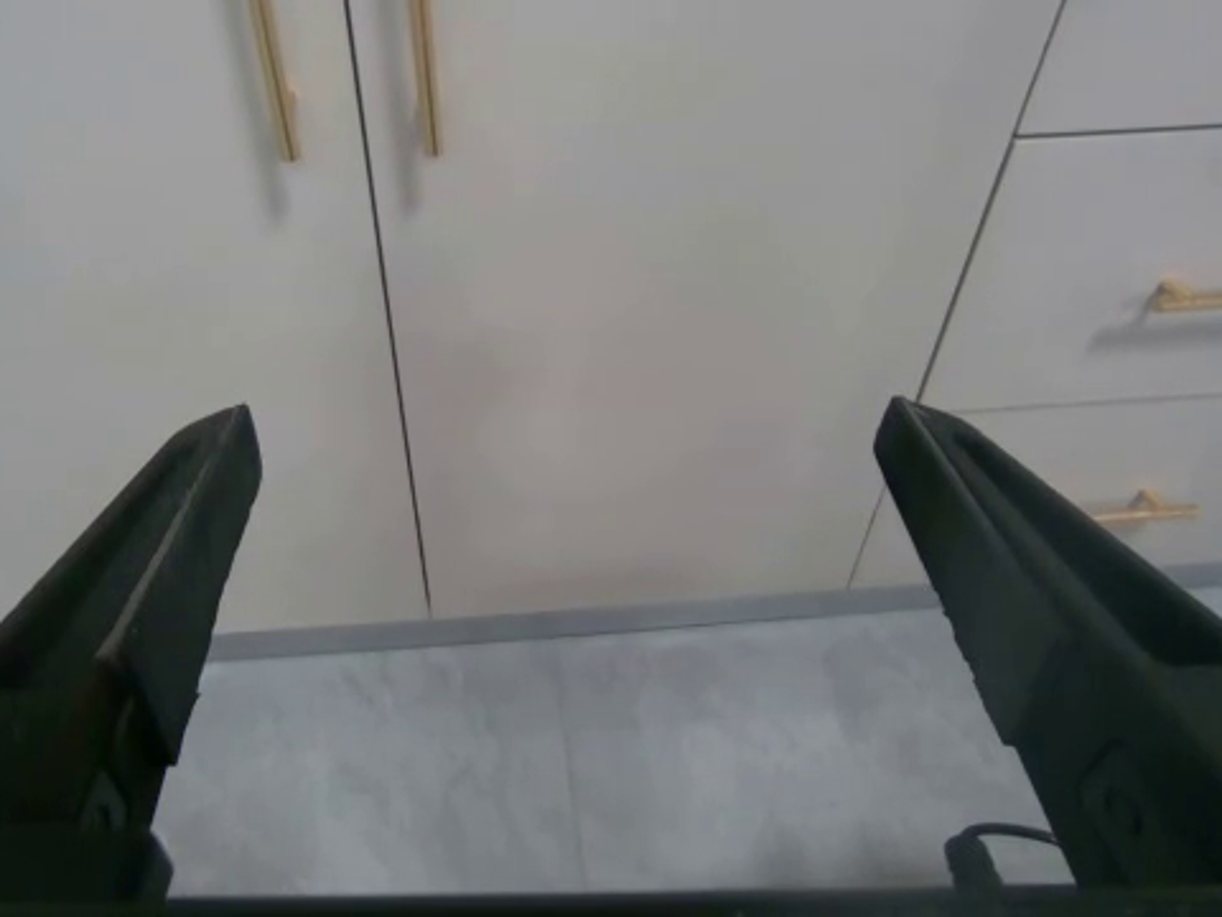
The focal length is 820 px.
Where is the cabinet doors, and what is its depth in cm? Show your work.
Pixel: (668, 306)
Endpoints: (395, 306), (943, 306)
Apparent size = 943 - 395 = 548 px
Actual size ~ 40.7 cm
Depth = focal length * actual size / apparent size = 820 * 40.7 / 548 = 60.9 cm
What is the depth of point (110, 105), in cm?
46.5
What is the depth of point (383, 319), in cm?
58.0
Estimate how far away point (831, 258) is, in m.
0.578
